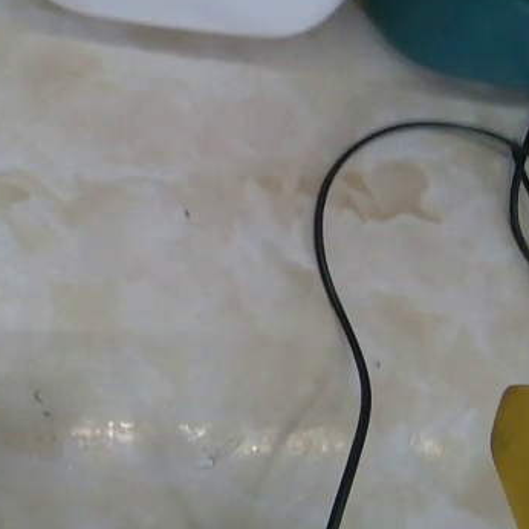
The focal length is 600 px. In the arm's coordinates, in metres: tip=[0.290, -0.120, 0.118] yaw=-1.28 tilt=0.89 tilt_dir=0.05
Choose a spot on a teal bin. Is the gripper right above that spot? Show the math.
Teal bin: at (453, 3)
Where the gripper would land: (97, 427)
Gap right in the image ≈ 0.114 m
Gap up in the image ≈ 0.148 m
Image right, in the arm's axes = (cos(yaw), sin(yaw)) = (cos(-1.28), sin(-1.28)) = (0.287, -0.958)
Image up, in the arm's axes = (-sin(yaw), cos(yaw)) = (0.958, 0.287)
Move = gap right × image right + gap up × image up = 0.114 × (0.287, -0.958) + 0.148 × (0.958, 0.287) = (0.175, -0.067) m
Target = tip + move = (0.290, -0.120) + (0.175, -0.067) = (0.465, -0.187) m
Distance to move = √(0.175² + (-0.067)²) = 0.187 m
Lined up (within 0.02 m)? 0.187 ≥ 0.02, so no
